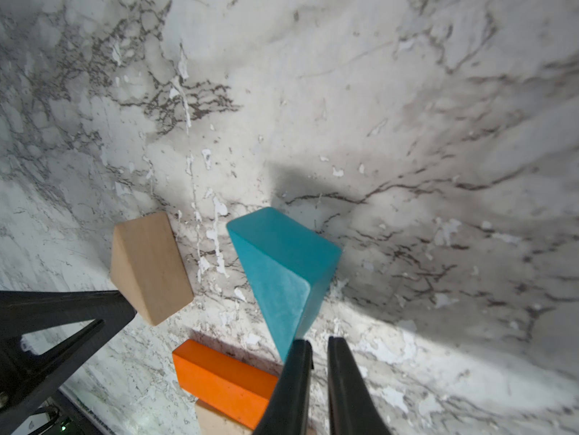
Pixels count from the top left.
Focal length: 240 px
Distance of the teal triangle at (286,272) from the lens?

8.4 cm

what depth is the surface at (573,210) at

6.1 cm

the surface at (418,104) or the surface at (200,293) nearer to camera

the surface at (418,104)

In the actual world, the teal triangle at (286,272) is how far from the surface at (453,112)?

7.2 cm

